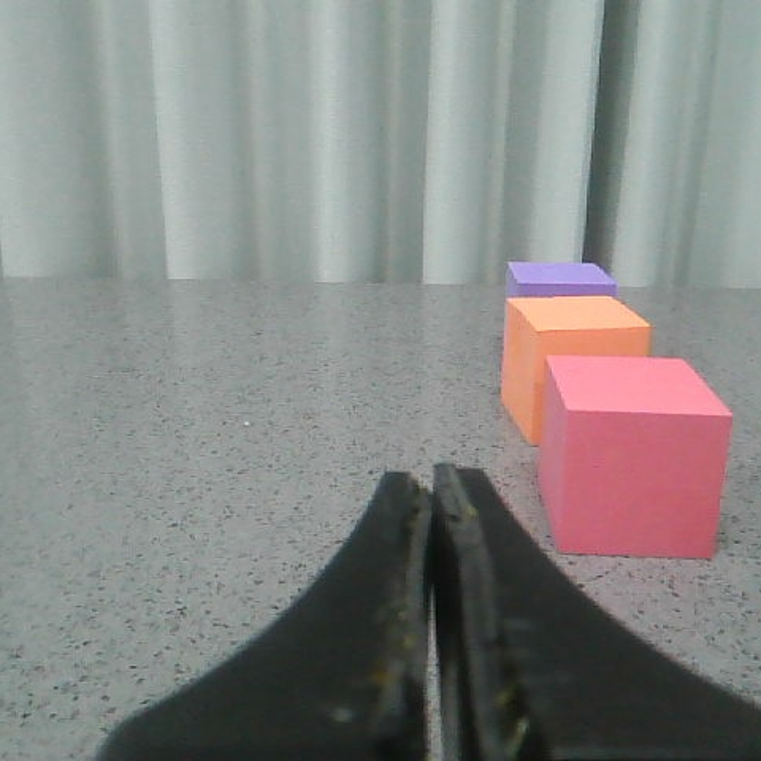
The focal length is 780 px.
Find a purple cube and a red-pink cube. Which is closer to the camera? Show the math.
Purple cube: at (528, 278), depth ≈ 48.4 cm
Red-pink cube: at (638, 428), depth ≈ 28.2 cm
Comparison: 28.2 < 48.4
Answer: red-pink cube
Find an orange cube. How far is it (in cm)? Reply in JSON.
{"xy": [595, 325], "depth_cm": 38.0}
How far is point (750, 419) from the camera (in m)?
0.43
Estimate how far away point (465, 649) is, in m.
0.09
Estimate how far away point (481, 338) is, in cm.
55.8
